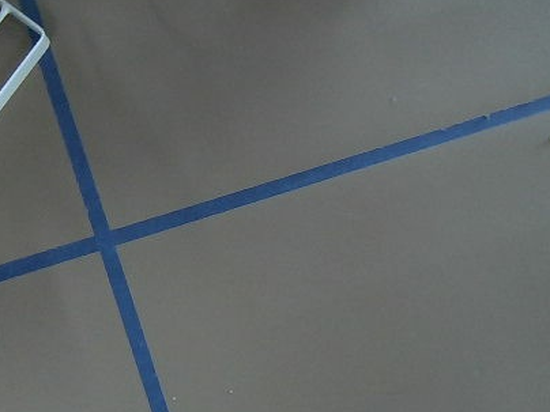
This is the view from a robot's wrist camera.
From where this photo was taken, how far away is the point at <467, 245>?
That's 42.3 cm.
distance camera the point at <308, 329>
Roughly 40.4 cm.
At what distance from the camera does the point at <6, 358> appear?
The camera is 38.2 cm from the point at <6, 358>.
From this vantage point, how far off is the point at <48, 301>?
Estimated at 38.9 cm.
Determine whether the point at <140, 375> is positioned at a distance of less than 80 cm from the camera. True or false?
True.
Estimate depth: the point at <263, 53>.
Depth: 42.1 cm.
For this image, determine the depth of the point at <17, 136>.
The camera is 39.8 cm from the point at <17, 136>.
